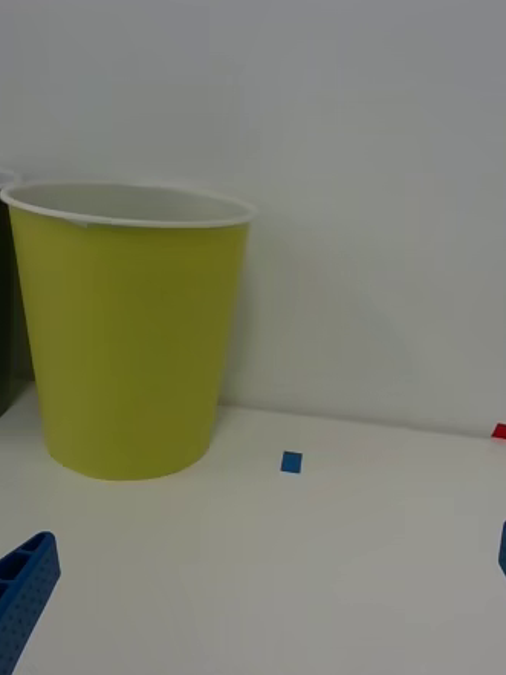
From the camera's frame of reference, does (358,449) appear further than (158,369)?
Yes

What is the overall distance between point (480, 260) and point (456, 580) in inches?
12.67

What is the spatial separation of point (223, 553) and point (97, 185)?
0.375m

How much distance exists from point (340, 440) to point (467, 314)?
0.621 feet

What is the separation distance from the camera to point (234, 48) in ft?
1.851

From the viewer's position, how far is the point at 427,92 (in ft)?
1.839

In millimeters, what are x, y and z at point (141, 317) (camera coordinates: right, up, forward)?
(-84, 15, 463)

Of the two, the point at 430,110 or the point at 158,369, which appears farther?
the point at 430,110

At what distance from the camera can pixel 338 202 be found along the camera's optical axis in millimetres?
604

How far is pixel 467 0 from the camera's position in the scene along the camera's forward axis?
0.531m

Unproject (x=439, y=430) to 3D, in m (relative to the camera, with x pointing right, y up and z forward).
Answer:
(0.215, -0.108, 0.681)

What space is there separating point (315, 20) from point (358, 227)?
0.622 ft

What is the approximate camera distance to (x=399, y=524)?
1.655 ft

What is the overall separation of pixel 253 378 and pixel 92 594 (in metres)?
0.329

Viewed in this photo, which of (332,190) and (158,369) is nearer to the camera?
(158,369)

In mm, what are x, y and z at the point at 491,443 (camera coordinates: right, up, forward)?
(270, -119, 664)

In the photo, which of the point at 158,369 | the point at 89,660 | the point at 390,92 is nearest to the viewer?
the point at 89,660

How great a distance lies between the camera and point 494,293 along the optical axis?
620 mm

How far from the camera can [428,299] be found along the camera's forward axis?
0.630 meters

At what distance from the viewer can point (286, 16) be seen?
0.551 m

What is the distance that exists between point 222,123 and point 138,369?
0.261 m

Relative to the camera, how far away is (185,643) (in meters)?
0.366

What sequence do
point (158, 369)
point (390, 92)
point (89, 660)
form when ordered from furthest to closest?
point (390, 92) → point (158, 369) → point (89, 660)
